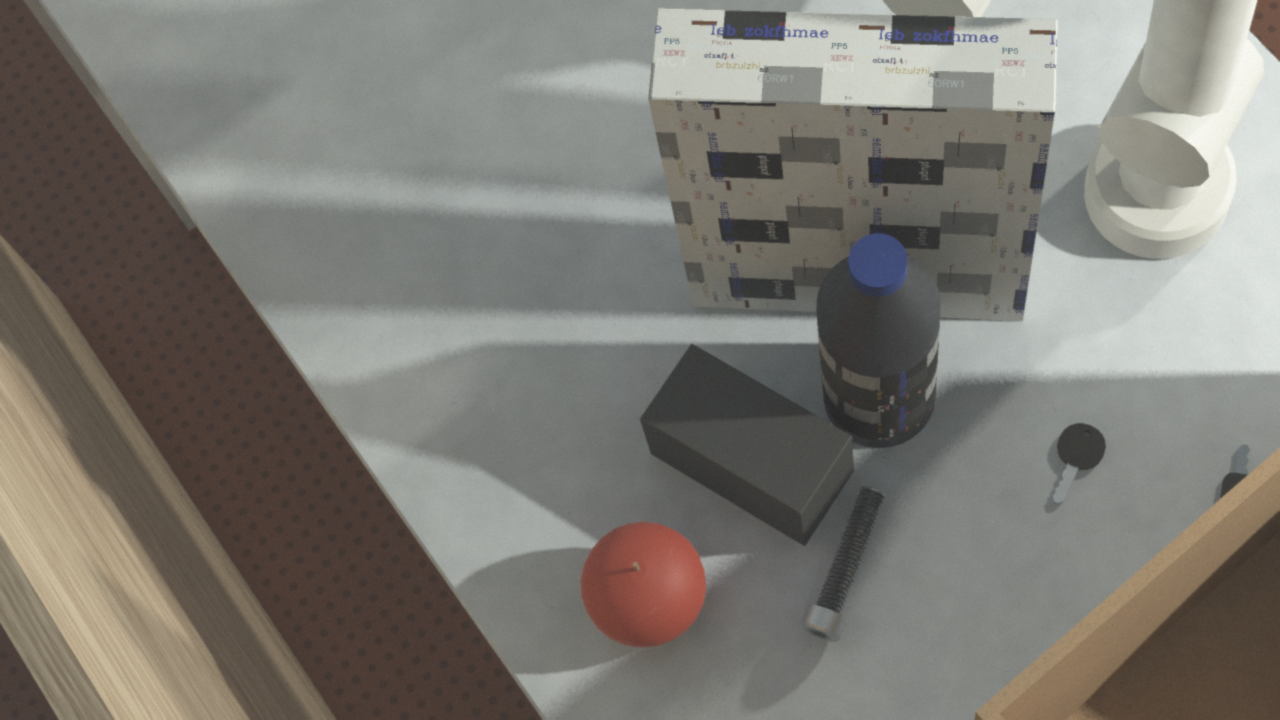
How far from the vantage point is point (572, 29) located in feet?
4.687

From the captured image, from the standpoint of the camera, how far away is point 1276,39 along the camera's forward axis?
2.080 metres

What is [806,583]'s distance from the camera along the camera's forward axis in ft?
4.202

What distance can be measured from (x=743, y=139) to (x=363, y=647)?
3.148ft

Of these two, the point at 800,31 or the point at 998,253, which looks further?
the point at 998,253

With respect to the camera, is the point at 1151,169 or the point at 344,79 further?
the point at 344,79

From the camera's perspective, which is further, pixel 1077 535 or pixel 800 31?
pixel 1077 535

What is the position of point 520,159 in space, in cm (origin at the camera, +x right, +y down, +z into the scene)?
(-7.6, -12.8, 139.9)

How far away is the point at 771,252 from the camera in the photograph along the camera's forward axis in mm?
1261

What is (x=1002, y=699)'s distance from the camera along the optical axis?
1.025 meters

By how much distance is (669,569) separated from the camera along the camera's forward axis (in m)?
1.227

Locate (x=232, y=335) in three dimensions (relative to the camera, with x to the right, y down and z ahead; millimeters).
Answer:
(-386, -23, 2084)

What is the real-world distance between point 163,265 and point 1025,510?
1095 millimetres

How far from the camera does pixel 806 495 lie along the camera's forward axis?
123.1cm

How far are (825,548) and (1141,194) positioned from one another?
0.280m

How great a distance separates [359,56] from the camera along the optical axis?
143.8 cm

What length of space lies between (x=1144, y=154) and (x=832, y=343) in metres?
0.212
